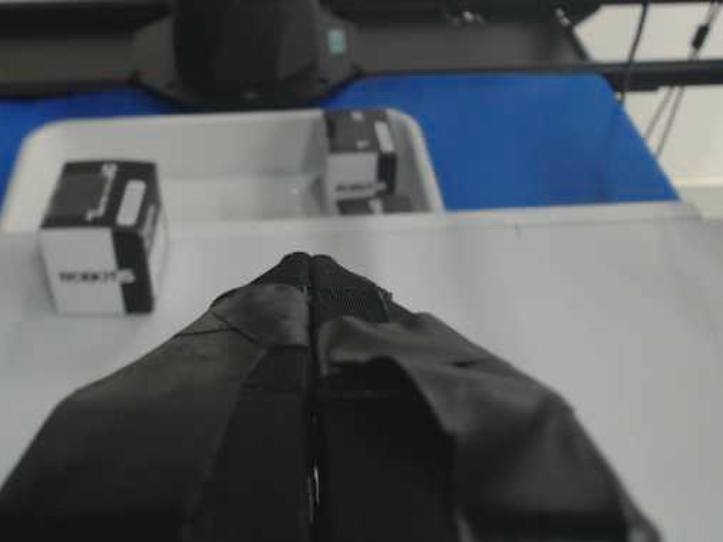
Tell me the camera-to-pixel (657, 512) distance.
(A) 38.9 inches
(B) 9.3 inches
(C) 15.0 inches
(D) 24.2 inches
C
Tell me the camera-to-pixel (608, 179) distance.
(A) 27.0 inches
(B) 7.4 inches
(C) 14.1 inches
A
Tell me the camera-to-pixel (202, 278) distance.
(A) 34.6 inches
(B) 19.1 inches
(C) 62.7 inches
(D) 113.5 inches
B
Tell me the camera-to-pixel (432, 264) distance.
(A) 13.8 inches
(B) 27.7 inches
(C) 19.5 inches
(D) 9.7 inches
C
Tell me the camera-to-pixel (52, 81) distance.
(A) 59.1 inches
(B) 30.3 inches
B
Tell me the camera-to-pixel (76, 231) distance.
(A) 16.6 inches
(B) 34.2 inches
A
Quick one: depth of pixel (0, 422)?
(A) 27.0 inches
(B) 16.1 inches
B
